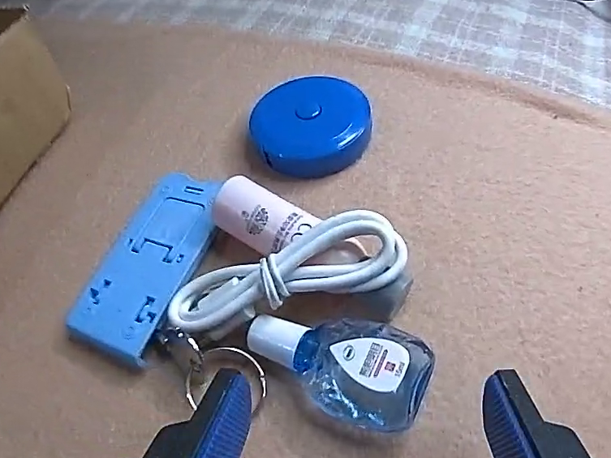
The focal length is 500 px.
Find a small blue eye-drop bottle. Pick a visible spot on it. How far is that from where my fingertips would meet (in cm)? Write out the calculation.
Where the fingertips would meet: pixel (369, 389), depth: about 12.9 cm
Small blue eye-drop bottle: pixel (364, 373), depth: about 13.4 cm
Forward = object depth - fingertip depth = 13.4 - 12.9 = 0.5 cm
Right of the fingertips: about -0.1 cm
Down from the fingertips: about -0.3 cm
Total distance = sqrt(forward^2 + right^2 + down^2) = sqrt(0.5^2 + (-0.1)^2 + (-0.3)^2) = 0.6 cm
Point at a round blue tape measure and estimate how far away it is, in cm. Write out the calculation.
Position in the image: (311, 127)
Edge pixels: (249, 127), (372, 127)
Apparent size = 372 - 249 = 123 px
Real size: about 4.9 cm
Depth = focal length * real size / apparent size = 500 * 4.9 / 123 = 19.9 cm
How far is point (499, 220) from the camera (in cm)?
17.9
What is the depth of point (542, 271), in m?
0.167
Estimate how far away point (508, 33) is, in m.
0.245
